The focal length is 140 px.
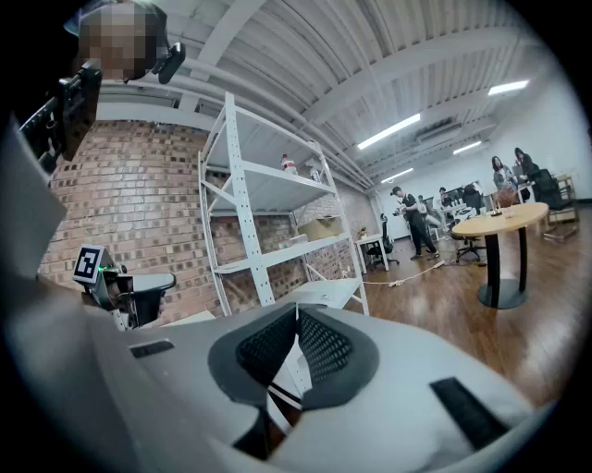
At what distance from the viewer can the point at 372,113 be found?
188.6cm

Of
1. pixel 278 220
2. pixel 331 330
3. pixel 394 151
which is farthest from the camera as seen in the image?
pixel 394 151

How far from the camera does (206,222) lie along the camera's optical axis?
2.933 ft

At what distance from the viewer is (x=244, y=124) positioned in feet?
2.420

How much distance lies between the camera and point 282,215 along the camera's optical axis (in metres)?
1.556

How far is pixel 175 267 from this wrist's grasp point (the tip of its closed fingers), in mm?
994

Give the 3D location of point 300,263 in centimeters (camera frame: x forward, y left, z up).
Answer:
(154.3, -5.0, -35.0)

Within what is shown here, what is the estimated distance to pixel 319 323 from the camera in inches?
3.25

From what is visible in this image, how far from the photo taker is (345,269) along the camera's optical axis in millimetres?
2309

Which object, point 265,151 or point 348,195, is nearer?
point 265,151

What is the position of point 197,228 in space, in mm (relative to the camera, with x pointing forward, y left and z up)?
(888, 708, 29)

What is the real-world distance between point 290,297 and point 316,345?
1185 millimetres

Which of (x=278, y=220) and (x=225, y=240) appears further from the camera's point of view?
(x=278, y=220)

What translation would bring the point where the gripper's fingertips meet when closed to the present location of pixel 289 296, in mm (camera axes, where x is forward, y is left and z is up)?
(1089, 45, -521)

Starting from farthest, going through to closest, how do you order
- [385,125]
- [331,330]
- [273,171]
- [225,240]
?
[385,125]
[225,240]
[273,171]
[331,330]

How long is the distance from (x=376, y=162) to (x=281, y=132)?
162.18 inches

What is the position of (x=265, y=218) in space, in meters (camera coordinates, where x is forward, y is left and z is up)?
(1.368, 0.306, 0.141)

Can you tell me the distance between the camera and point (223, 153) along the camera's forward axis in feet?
3.063

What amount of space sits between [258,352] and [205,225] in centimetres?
102.6

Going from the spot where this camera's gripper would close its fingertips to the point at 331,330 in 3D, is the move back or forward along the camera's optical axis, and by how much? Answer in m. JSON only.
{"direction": "back", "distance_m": 0.033}

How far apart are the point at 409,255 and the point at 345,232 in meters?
3.004

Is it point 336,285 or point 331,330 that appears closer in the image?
point 331,330

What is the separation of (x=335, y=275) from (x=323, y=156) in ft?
5.346

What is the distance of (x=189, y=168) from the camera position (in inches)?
36.00

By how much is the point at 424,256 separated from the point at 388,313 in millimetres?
2121

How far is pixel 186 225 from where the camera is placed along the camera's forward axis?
834mm

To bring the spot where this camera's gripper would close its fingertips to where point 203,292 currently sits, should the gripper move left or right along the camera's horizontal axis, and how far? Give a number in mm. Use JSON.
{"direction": "left", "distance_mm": 615}
